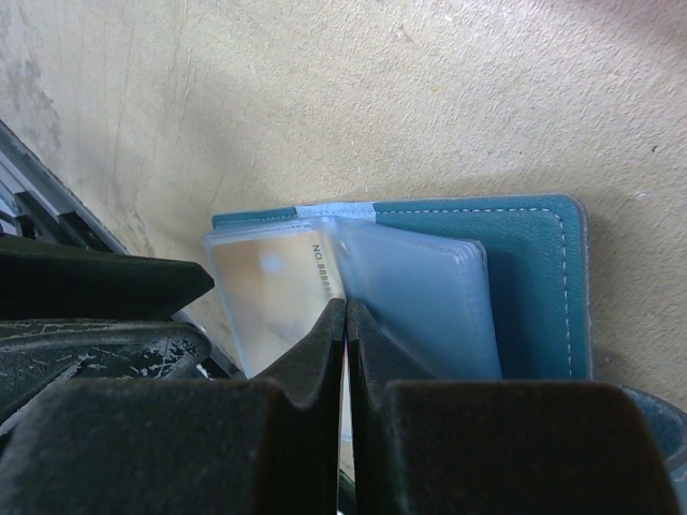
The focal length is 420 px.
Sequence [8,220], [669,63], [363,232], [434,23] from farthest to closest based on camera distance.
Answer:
[8,220] > [363,232] > [434,23] > [669,63]

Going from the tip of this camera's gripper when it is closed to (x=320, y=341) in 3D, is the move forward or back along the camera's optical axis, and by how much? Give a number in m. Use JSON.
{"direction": "back", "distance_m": 0.049}

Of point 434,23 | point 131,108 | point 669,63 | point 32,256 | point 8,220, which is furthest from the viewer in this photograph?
point 8,220

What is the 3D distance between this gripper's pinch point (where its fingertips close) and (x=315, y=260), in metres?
0.02

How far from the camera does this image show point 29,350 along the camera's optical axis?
0.11 m

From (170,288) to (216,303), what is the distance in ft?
0.19

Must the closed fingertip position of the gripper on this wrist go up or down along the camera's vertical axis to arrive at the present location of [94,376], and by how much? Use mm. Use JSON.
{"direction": "down", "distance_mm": 18}

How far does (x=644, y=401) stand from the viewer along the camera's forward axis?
98 mm

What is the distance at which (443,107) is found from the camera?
107 millimetres

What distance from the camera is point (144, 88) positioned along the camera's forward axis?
19.4 centimetres

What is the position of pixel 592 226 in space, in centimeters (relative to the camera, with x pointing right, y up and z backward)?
(5.5, 0.8, -9.5)

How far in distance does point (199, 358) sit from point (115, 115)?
158 millimetres

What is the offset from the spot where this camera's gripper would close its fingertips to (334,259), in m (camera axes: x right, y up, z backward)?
(-0.004, 0.017, 0.004)

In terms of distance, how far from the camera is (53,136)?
0.29 meters

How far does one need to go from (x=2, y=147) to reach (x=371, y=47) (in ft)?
1.37

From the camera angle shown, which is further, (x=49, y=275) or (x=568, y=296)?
(x=49, y=275)

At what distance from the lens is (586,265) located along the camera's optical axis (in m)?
0.08

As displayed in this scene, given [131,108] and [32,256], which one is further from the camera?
[131,108]

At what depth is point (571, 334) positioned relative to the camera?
8.9cm

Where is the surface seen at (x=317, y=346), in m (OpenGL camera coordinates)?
(-0.008, -0.019, -0.098)

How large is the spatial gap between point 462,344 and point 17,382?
12.2 centimetres

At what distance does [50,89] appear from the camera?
10.38 inches

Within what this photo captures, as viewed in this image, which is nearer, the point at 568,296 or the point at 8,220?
the point at 568,296

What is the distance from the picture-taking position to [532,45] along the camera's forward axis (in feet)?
0.29

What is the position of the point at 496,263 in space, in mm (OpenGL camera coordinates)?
(33, 0, -96)

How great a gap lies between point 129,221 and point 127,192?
0.069ft

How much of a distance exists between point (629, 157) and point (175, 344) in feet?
0.42
